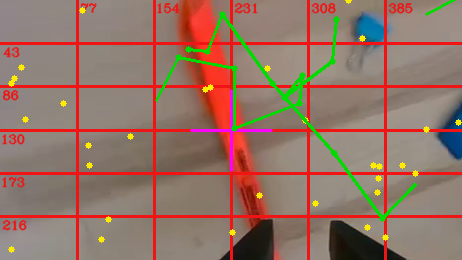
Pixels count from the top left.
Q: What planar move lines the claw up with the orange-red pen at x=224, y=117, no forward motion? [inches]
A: 1.2 left, then 1.3 up
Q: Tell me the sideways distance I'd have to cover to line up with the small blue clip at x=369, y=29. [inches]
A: 1.5 right
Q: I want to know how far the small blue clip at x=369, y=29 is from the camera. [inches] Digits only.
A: 5.9
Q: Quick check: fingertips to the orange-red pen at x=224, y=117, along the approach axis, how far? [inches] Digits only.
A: 1.5
